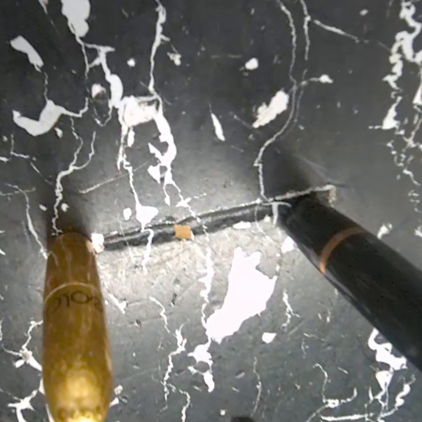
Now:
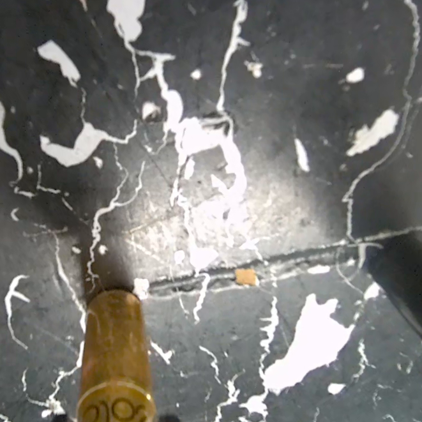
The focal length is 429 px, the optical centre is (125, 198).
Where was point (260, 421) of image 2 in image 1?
[206, 370]
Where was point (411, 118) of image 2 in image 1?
[298, 97]
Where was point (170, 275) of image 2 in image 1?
[121, 230]
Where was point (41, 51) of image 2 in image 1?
[13, 43]
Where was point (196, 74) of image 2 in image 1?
[131, 62]
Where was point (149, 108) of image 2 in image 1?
[96, 89]
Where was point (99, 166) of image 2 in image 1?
[60, 135]
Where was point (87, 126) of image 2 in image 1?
[49, 102]
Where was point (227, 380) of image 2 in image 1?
[175, 329]
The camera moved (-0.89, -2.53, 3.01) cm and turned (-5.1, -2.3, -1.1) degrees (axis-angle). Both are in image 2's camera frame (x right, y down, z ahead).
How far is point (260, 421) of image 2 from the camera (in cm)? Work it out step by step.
In image 1: (206, 370)
Lens distortion: small, but non-square pixels can throw off triangulation
Depth by eye ≈ 16.6 cm
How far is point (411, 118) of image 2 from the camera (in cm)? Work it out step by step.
In image 1: (298, 97)
Lens distortion: small, but non-square pixels can throw off triangulation
Depth by eye ≈ 11.6 cm
